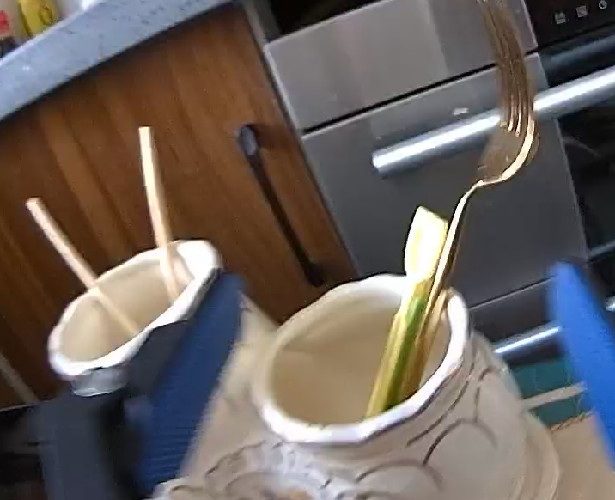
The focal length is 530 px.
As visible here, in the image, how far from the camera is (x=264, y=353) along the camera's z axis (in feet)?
0.653

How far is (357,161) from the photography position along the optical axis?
1.364ft

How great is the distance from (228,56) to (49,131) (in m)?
0.187

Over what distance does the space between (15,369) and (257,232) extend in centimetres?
40.6

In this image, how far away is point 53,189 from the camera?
460 millimetres

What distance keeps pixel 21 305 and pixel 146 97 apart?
30.3 cm

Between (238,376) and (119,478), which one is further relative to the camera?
(238,376)

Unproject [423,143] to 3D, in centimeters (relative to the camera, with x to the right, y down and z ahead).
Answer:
(8.2, -7.5, 36.3)

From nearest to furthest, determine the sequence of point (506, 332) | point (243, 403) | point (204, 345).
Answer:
point (204, 345) → point (243, 403) → point (506, 332)

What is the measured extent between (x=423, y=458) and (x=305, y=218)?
0.304 m

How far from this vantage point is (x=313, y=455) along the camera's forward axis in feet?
0.542

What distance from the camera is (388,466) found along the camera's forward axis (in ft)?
0.515

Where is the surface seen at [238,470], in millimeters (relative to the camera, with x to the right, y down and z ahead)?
(-28, 84, 189)

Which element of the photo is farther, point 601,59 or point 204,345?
point 601,59

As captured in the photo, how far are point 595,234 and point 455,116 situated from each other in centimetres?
18.2

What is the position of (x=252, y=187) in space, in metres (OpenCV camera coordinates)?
(-0.046, -0.050, 0.436)

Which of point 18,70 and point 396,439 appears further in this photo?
point 18,70

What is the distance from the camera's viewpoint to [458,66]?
0.370 metres

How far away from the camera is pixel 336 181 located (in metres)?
0.426

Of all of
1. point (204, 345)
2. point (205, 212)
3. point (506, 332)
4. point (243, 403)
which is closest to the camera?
point (204, 345)

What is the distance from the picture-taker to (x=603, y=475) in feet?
0.658

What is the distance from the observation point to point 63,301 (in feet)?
1.723

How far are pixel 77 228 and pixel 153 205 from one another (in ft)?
0.955
